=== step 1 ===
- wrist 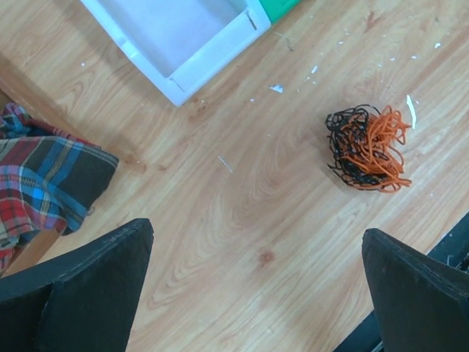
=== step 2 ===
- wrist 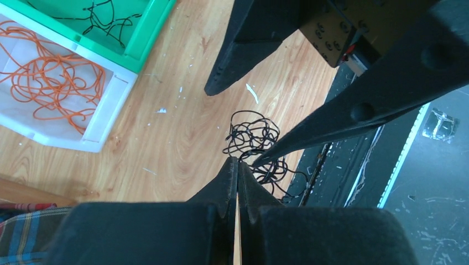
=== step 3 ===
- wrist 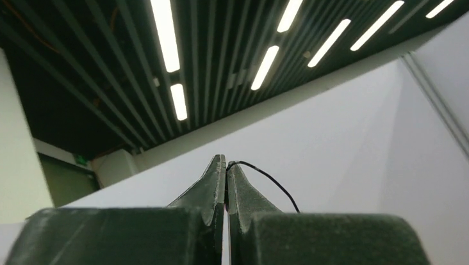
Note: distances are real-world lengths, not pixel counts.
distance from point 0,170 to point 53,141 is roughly two hundred five centimetres
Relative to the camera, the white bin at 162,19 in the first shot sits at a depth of thirty-nine centimetres.
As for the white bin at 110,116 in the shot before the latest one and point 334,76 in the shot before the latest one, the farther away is point 334,76 in the shot before the latest one.
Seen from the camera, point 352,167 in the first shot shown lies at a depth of thirty-three centimetres.
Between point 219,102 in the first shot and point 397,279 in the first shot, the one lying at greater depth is point 219,102 in the first shot.
